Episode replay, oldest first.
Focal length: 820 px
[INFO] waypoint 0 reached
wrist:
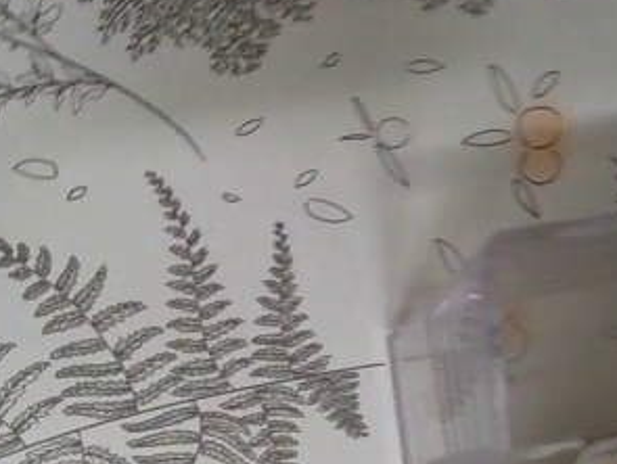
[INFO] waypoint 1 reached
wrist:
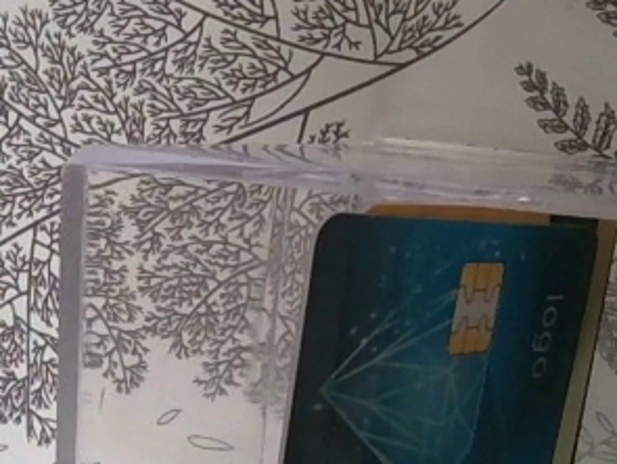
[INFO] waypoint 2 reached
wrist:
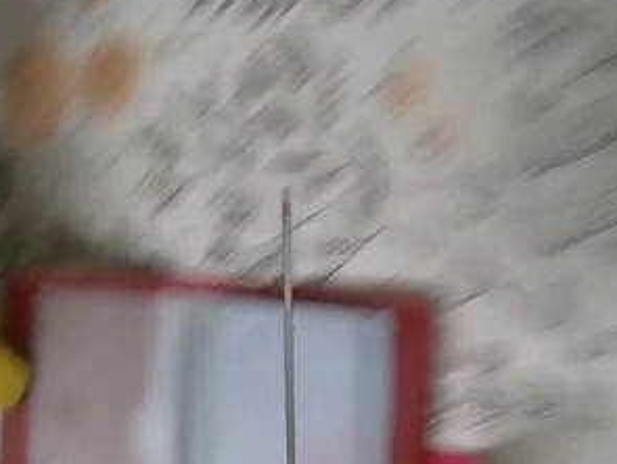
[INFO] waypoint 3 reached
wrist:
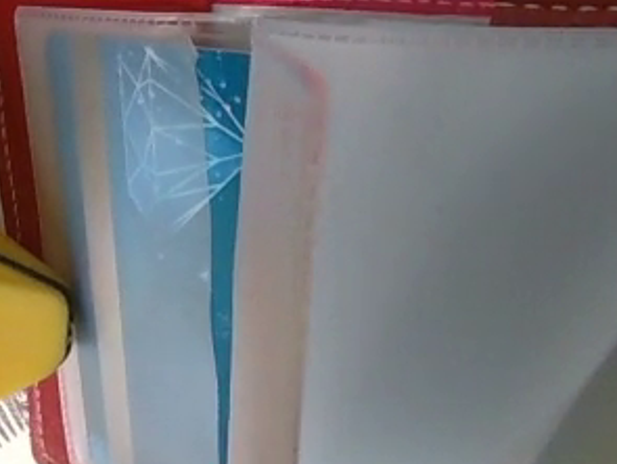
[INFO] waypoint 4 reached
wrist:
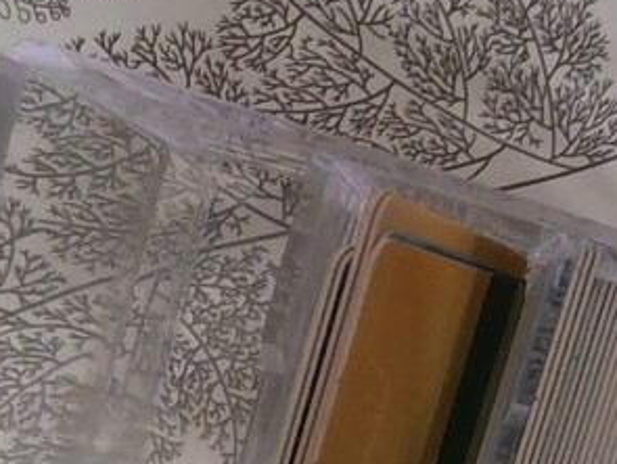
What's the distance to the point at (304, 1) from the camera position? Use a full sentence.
In this image, the depth of the point at (304, 1) is roughly 14.7 centimeters.
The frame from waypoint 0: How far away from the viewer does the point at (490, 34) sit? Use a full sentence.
The point at (490, 34) lies at roughly 17.5 centimeters from the camera.
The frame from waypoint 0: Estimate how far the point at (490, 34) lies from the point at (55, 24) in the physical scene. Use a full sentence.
Going straight from the point at (55, 24) to the point at (490, 34) covers 8.9 centimeters.
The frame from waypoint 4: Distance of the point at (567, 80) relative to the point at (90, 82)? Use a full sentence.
The real-world distance between the point at (90, 82) and the point at (567, 80) is approximately 8.5 centimeters.
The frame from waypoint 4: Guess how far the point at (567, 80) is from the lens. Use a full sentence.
The point at (567, 80) appears at a camera distance of 15.3 centimeters.
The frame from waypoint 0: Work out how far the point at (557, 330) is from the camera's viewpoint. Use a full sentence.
The picture puts the point at (557, 330) at a depth of 17.9 centimeters.
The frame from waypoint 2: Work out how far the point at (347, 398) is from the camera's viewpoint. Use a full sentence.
The camera depth at the point at (347, 398) is 24.2 centimeters.
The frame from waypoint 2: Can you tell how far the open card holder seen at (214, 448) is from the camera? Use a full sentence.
The distance from the camera to the open card holder seen at (214, 448) comes out to 26.7 centimeters.
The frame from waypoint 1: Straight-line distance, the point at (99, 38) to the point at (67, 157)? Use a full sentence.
The distance from the point at (99, 38) to the point at (67, 157) is 2.4 centimeters.
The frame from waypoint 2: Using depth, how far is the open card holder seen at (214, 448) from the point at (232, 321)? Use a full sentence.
The real-world distance between the open card holder seen at (214, 448) and the point at (232, 321) is approximately 4.3 centimeters.
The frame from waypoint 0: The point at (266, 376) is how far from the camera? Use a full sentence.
The point at (266, 376) is at a depth of 17.2 centimeters.
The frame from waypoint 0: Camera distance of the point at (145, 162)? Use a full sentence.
Seen from the camera, the point at (145, 162) lies at a depth of 16.8 centimeters.
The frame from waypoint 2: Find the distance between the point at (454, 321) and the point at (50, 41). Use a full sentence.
distance from the point at (454, 321) to the point at (50, 41) is roughly 19.6 centimeters
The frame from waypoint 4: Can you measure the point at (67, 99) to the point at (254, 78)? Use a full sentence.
From the point at (67, 99) to the point at (254, 78) it is 3.2 centimeters.
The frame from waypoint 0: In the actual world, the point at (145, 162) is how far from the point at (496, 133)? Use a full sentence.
A string stretched from the point at (145, 162) to the point at (496, 133) would measure 7.4 centimeters.
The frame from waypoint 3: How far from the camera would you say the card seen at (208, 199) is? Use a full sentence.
Along the camera's viewing axis, the card seen at (208, 199) is 12.5 centimeters out.
